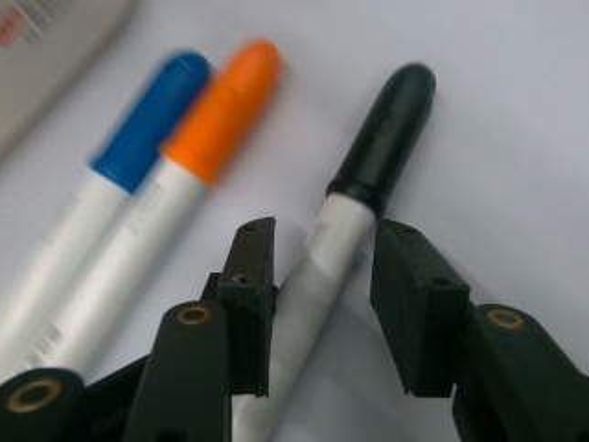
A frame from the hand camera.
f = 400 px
Prompt: what is distance of the spot at pixel (83, 61) to the camera
In millimetres, please.
Response: 126 mm

Prompt: Which one is closer to the lens, the spot at pixel (168, 19) or the spot at pixel (286, 360), in this image?
Response: the spot at pixel (286, 360)

Prompt: Estimate the real-world distance between the black marker at (356, 201) and the spot at pixel (286, 360). In millimetres, please.
Response: 46 mm

Prompt: Where along the depth axis is the black marker at (356, 201), counting from the camera? In millimetres, please.
Response: 111 mm

Prompt: Estimate the camera's range to the spot at pixel (282, 378). In millimetres, please.
Response: 102 mm

Prompt: So how far is the spot at pixel (116, 21) from the spot at pixel (396, 151)? In millimetres, please.
Response: 99 mm

Prompt: Depth estimate for the spot at pixel (116, 21), please. In millimetres, please.
Response: 128 mm

